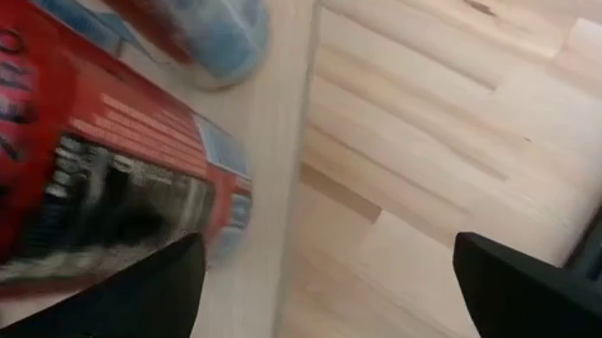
1. How far from the tips of my gripper is the red can at pixel (33, 163) in m?
About 0.071 metres.
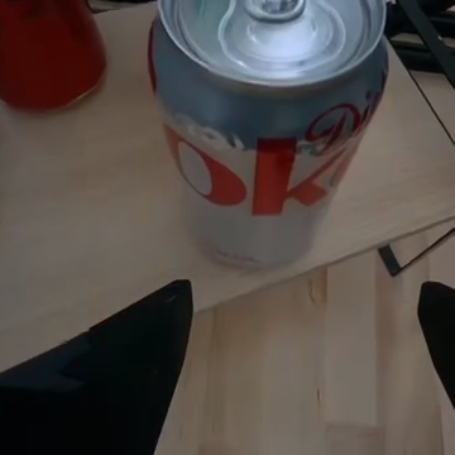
2. How far from the tips of my gripper is the silver Diet Coke can at pixel (269, 120) in m?
About 0.048 metres.
